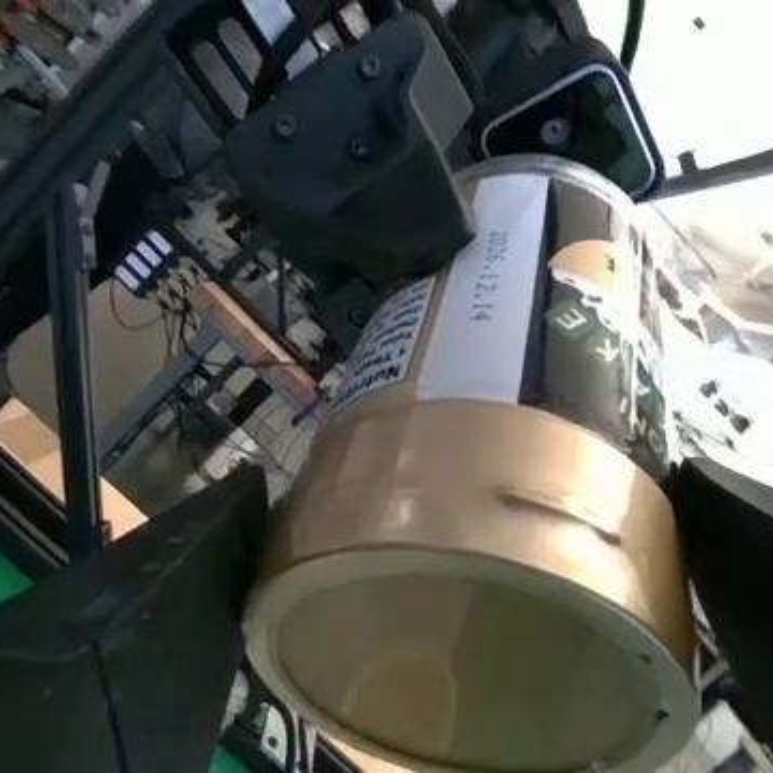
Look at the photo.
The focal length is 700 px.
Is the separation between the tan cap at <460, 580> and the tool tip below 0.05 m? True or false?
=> True
